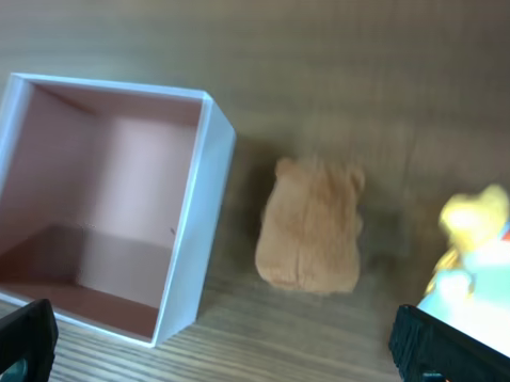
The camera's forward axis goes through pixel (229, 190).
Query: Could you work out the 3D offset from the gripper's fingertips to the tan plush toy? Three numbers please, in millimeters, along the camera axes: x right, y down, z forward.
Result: 56, 8, 153
